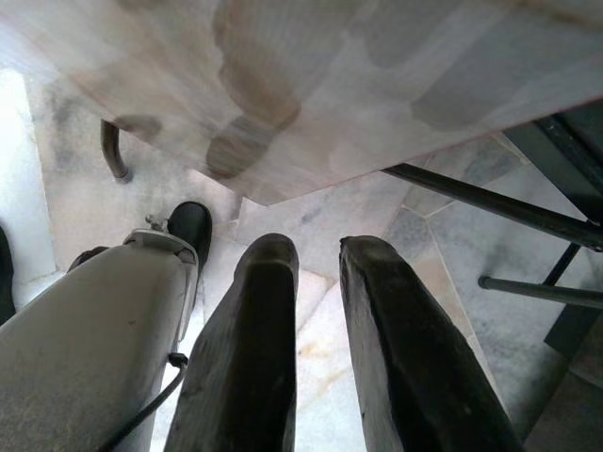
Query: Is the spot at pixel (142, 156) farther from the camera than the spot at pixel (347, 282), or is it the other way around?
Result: The spot at pixel (142, 156).
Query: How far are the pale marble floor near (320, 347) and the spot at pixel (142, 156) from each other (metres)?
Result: 0.446 m.
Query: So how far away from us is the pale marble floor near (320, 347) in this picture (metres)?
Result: 0.677 m.
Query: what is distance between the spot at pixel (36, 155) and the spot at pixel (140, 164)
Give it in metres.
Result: 0.153 m.
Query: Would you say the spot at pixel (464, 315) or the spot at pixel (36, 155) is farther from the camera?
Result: The spot at pixel (464, 315).
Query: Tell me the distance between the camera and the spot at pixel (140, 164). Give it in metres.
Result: 0.603 m.
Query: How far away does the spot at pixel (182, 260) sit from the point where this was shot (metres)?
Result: 0.320 m.
